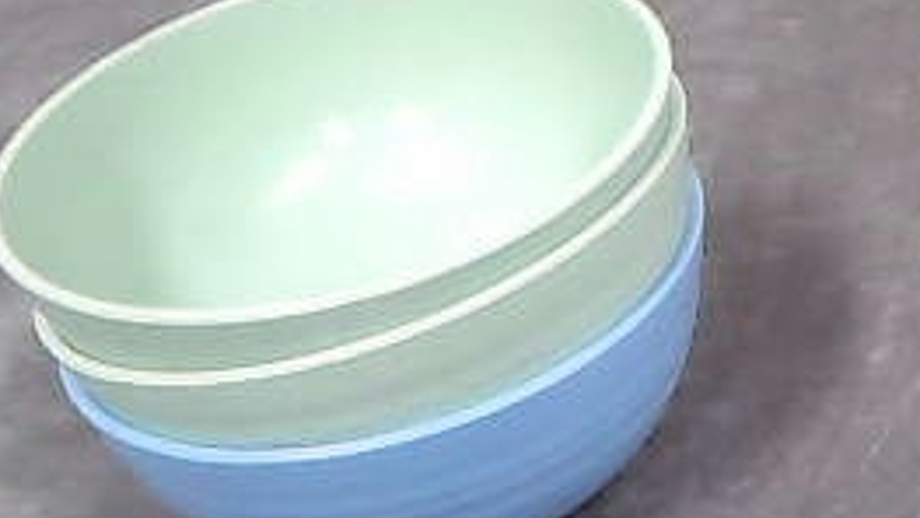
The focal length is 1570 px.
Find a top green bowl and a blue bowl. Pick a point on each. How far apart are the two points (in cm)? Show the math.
Top green bowl: at (327, 152), depth: about 37.9 cm
Blue bowl: at (421, 498), depth: about 28.6 cm
Gap in the image plane: about 8.6 cm
Depth gap = 37.9 - 28.6 = 9.3 cm
Straight-line distance = sqrt(gap in the image plane^2 + depth gap^2) = sqrt(8.6^2 + 9.3^2) = 12.7 cm
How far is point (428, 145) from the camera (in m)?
0.37
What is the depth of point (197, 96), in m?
0.36
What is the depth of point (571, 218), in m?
0.27
